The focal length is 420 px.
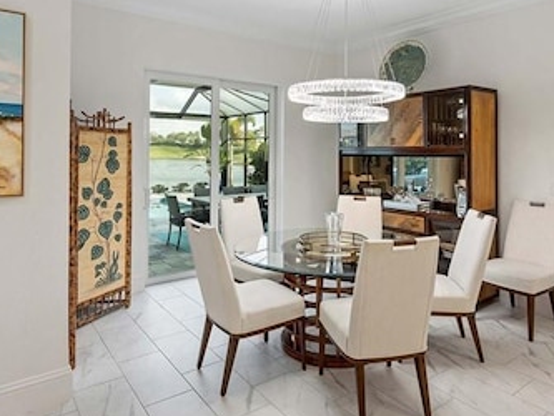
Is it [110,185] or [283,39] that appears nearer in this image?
[110,185]

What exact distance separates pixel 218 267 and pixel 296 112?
3051 millimetres

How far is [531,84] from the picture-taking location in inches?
136

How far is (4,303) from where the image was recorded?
223 cm

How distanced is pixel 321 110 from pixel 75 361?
2.30 m

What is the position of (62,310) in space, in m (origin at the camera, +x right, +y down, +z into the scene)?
(-1.15, 0.53, 2.42)

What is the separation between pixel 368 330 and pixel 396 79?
119 inches

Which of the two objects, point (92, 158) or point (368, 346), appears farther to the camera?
point (92, 158)

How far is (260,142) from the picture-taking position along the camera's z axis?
197 inches

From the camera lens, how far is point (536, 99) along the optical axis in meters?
3.45

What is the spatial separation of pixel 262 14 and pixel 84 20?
1.64m

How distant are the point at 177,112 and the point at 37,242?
236 cm

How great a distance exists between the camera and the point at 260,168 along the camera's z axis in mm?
5044

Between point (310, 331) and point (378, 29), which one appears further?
point (378, 29)

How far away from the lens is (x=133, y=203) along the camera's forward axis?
407cm

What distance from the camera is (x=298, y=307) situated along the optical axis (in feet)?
8.79

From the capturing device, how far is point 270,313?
2.58 metres

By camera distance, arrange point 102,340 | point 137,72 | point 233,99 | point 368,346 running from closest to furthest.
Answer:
point 368,346
point 102,340
point 137,72
point 233,99

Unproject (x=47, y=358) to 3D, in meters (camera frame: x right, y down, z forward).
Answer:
(-1.20, 0.77, 2.40)

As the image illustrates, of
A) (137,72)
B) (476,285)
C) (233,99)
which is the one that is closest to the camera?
(476,285)

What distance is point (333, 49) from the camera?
5.19 m

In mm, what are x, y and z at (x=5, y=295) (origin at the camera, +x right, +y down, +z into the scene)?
(-1343, 415, 2234)

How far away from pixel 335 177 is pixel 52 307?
3798mm
